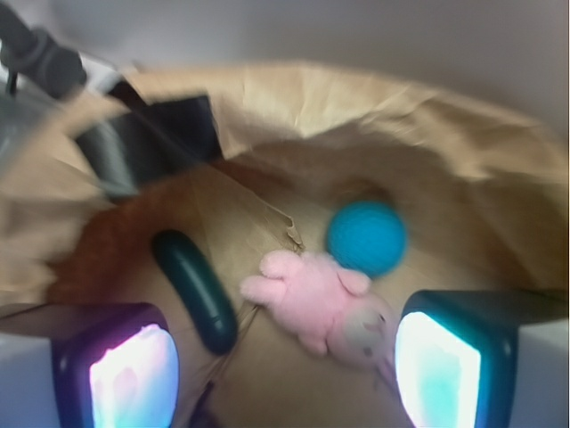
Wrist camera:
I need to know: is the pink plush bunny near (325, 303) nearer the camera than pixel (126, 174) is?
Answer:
no
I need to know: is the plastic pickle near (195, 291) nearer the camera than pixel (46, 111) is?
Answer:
yes
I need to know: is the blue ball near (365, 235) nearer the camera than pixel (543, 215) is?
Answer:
no
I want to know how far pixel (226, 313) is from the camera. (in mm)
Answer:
148 mm
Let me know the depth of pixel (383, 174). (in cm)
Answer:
15.1 cm
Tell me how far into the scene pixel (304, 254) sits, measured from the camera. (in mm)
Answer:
148 mm
